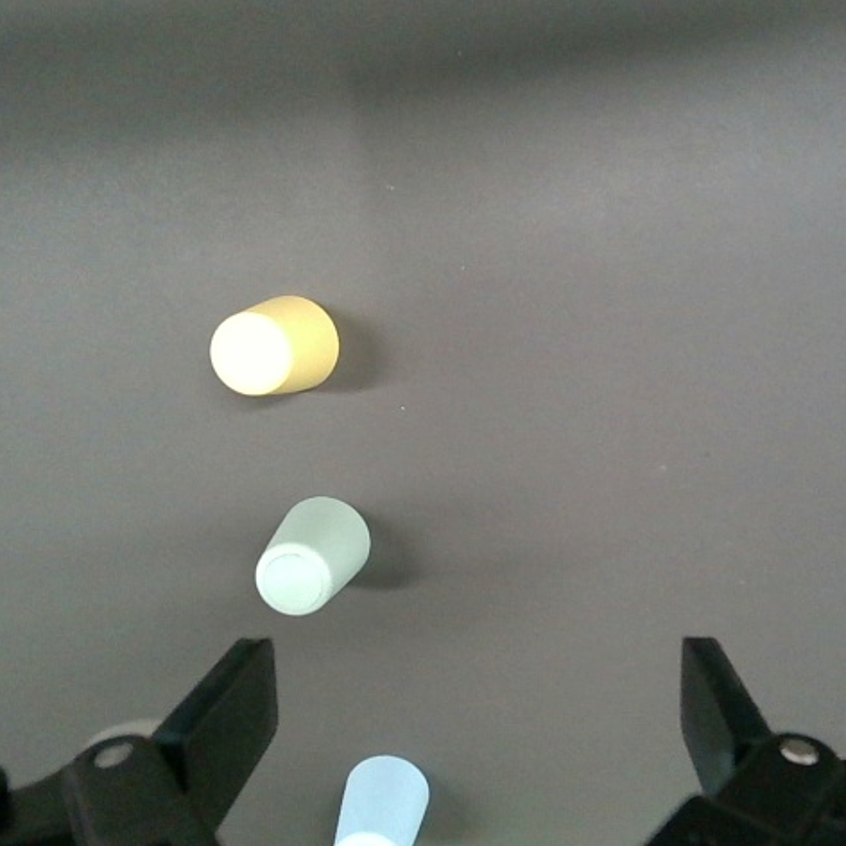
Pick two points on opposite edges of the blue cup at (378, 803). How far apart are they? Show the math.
Real size ≈ 7.4 cm
Edges: (343, 797), (426, 812)
Size in pixels = √((426 − 343)² + (812 − 797)²) = 84 px
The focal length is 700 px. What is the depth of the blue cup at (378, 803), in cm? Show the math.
Distance from the camera = focal length × real size ÷ size in pixels = 700 × 7.4 ÷ 84 = 61.7 cm
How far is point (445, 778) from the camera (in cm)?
63.0
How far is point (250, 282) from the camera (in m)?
0.54
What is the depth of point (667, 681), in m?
0.61
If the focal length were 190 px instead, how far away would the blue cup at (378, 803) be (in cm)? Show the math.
Distance from the camera = focal length × real size ÷ size in pixels = 190 × 7.4 ÷ 84 = 16.7 cm
